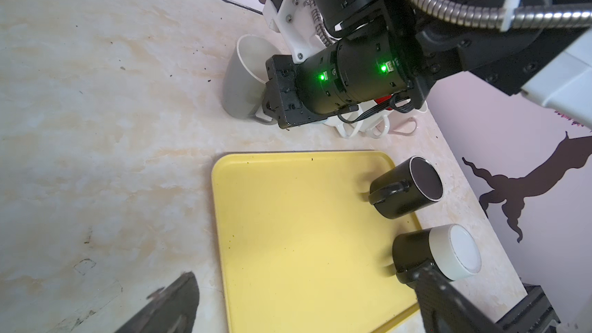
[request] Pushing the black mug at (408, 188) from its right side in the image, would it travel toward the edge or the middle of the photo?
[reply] the middle
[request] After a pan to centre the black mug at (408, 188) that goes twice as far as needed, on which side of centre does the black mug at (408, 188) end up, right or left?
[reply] left
